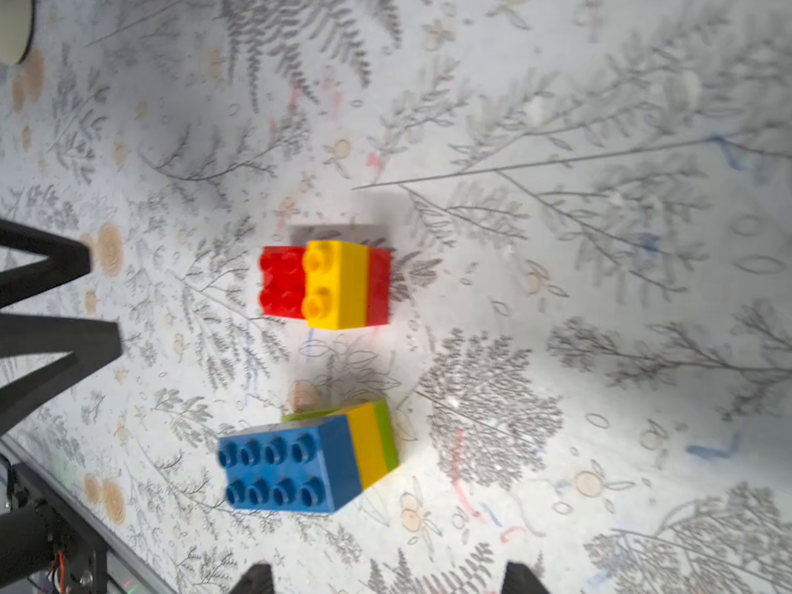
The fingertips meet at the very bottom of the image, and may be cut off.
How long is a straight line from the fingertips to the blue plastic brick at (290, 464) in meters? Roughly is fine. Reply in plain English.

Measured from the fingertips, the blue plastic brick at (290, 464) is 0.08 meters away.

how far to the small yellow plastic brick at (334, 306) from the fingertips
Use meters. Roughly is fine. Reply in plain English.

The Euclidean distance from the gripper fingertips to the small yellow plastic brick at (334, 306) is 0.09 meters.

What is the forward (approach-axis) distance from the jaw tips to the red studded plastic brick at (282, 291) in meters? Roughly is fine. Reply in plain English.

The along-axis distance from the fingertips to the red studded plastic brick at (282, 291) works out to 0.12 meters.

need to line up on the red studded plastic brick at (282, 291), how much each way
Use meters. Roughly is fine. Reply in plain English.

Depth aside, aligning with the red studded plastic brick at (282, 291) needs a move of 0.05 meters to the left and 0.03 meters up.

